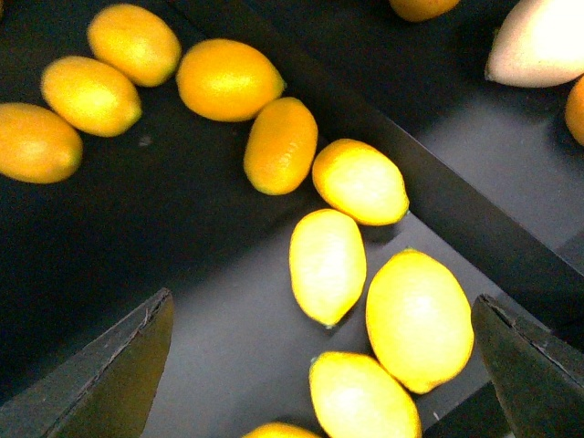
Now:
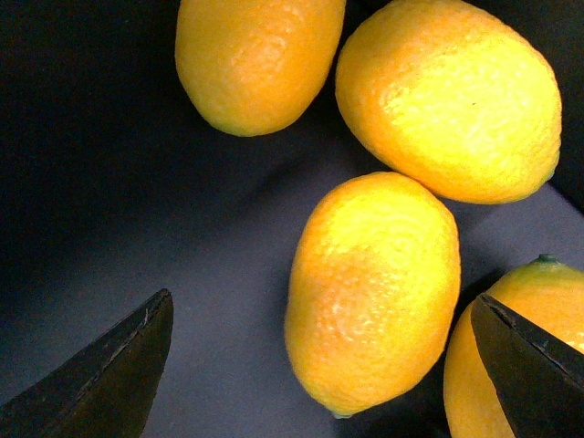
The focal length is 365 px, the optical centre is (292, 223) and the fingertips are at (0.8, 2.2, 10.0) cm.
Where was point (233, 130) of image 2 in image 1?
[266, 192]
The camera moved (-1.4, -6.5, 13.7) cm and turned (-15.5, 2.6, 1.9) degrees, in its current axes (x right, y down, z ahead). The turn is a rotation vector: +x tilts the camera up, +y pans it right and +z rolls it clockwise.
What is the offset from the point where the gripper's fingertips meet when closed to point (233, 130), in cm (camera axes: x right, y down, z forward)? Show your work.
Match in image 1: (266, 192)
Lens distortion: small
Corrected for the turn = (266, 192) rotated by (15.5, -2.6, -1.9) degrees = (244, 88)
Disparity in y = 88 - 130 = -42 px
Pixels from centre = 88 - 223 = -135 px
Depth = (focal length * move down - pixels from centre * move ahead) / disparity = (365 * (-6.5) - (-135) * 13.7) / (-42) = (-2372.5 - (-1849.5)) / (-42) = -523 / (-42) = 12.5 cm
Right of the camera = (x - centre x) * depth / focal length = (233 - 292) * 12.5 / 365 = -2.0 cm
Down from the camera = (y - centre y) * depth / focal length = (130 - 223) * 12.5 / 365 = -3.2 cm
Offset = (right, down, depth) - fingertips = (-2.0, -3.2, 12.5) - (0.8, 2.2, 10.0) = (-2.8, -5.4, 2.5) cm
Would closing now pinch that exact spot? no
